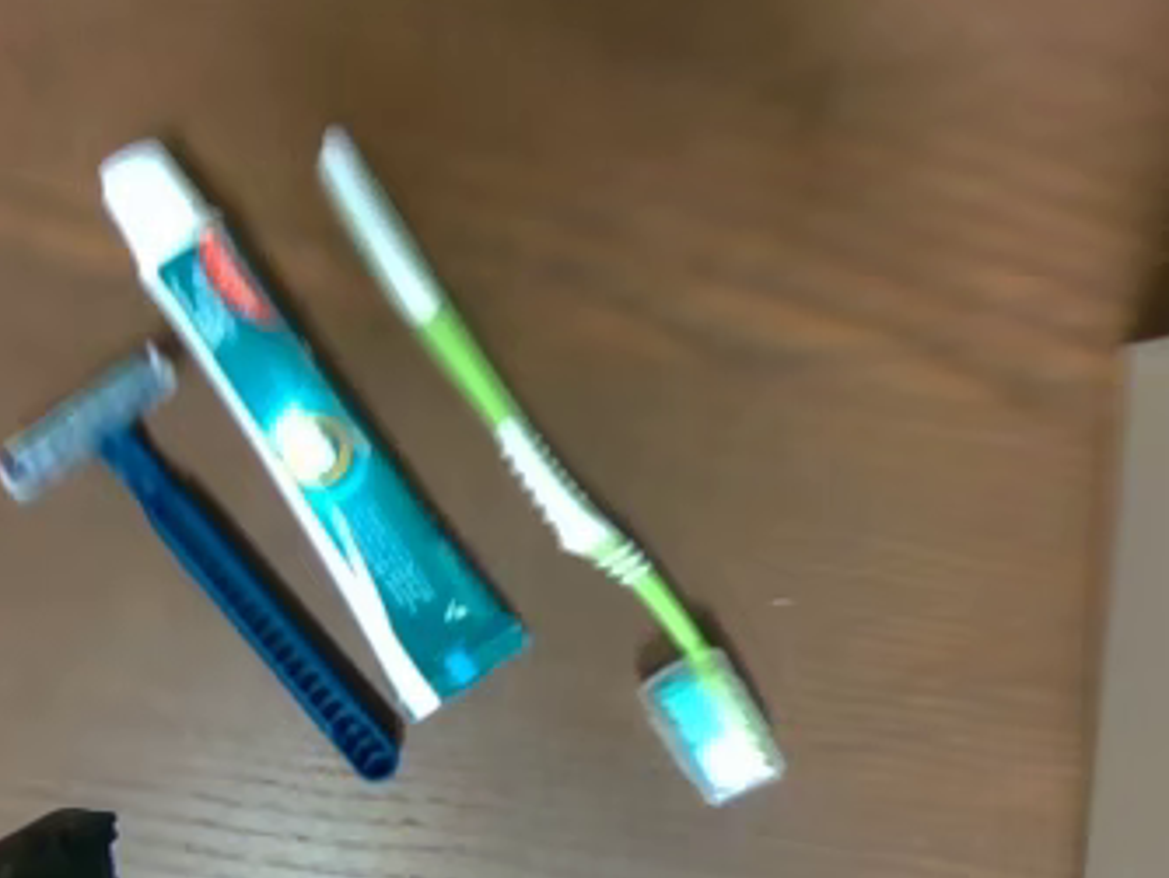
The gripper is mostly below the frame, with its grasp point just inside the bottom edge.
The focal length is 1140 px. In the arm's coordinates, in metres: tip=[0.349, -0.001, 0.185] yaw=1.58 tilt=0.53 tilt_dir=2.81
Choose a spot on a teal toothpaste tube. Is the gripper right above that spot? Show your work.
Teal toothpaste tube: at (442, 631)
Spot straight below the gripper: (481, 624)
Offset right in the picture ≈ -0.010 m
Offset up in the picture ≈ -0.002 m
Picture right, in the arm's axes = (cos(yaw), sin(yaw)) = (cos(1.58), sin(1.58)) = (-0.009, 1.000)
Picture up, in the arm's axes = (-sin(yaw), cos(yaw)) = (-1.000, -0.009)
Move = offset right * picture right + offset up * picture up = -0.010 * (-0.009, 1.000) + (-0.002) * (-1.000, -0.009) = (0.002, -0.010) m
Goal = tip + move = (0.349, -0.001) + (0.002, -0.010) = (0.351, -0.011) m
Length of the move = sqrt(0.002^2 + (-0.010)^2) = 0.010 m
Lined up (within 0.02 m)? 0.010 < 0.02, so yes
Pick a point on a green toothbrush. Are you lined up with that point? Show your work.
Green toothbrush: at (708, 718)
Spot straight below the gripper: (481, 624)
Offset right in the picture ≈ 0.058 m
Offset up in the picture ≈ -0.025 m
Picture right, in the arm's axes = (cos(yaw), sin(yaw)) = (cos(1.58), sin(1.58)) = (-0.009, 1.000)
Picture up, in the arm's axes = (-sin(yaw), cos(yaw)) = (-1.000, -0.009)
Move = offset right * picture right + offset up * picture up = 0.058 * (-0.009, 1.000) + (-0.025) * (-1.000, -0.009) = (0.024, 0.058) m
Goal = tip + move = (0.349, -0.001) + (0.024, 0.058) = (0.373, 0.057) m
Length of the move = sqrt(0.024^2 + 0.058^2) = 0.063 m
Lined up (within 0.02 m)? 0.063 >= 0.02, so no
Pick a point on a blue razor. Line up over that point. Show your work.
Blue razor: at (92, 425)
Spot straight below the gripper: (481, 624)
Offset right in the picture ≈ -0.096 m
Offset up in the picture ≈ 0.048 m
Picture right, in the arm's axes = (cos(yaw), sin(yaw)) = (cos(1.58), sin(1.58)) = (-0.009, 1.000)
Picture up, in the arm's axes = (-sin(yaw), cos(yaw)) = (-1.000, -0.009)
Move = offset right * picture right + offset up * picture up = -0.096 * (-0.009, 1.000) + 0.048 * (-1.000, -0.009) = (-0.047, -0.096) m
Goal = tip + move = (0.349, -0.001) + (-0.047, -0.096) = (0.302, -0.097) m
Length of the move = sqrt((-0.047)^2 + (-0.096)^2) = 0.107 m
Lined up already (within 0.02 m)? 0.107 >= 0.02, so no
